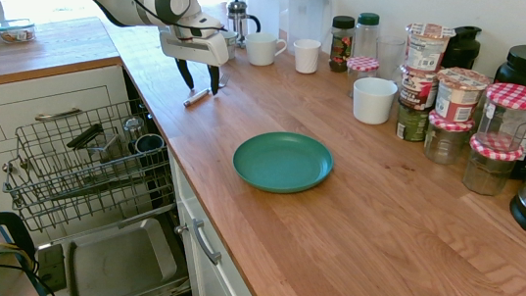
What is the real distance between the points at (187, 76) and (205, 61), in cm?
11.3
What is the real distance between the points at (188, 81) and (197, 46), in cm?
14.0
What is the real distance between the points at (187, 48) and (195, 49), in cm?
2.7
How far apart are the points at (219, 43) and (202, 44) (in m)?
0.047
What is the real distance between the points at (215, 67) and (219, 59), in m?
0.056
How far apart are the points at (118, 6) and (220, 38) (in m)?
0.234
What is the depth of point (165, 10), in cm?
77.8
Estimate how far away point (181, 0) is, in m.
0.810
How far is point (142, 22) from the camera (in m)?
0.809
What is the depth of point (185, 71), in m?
1.026
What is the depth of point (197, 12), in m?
0.898
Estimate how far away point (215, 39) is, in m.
0.899
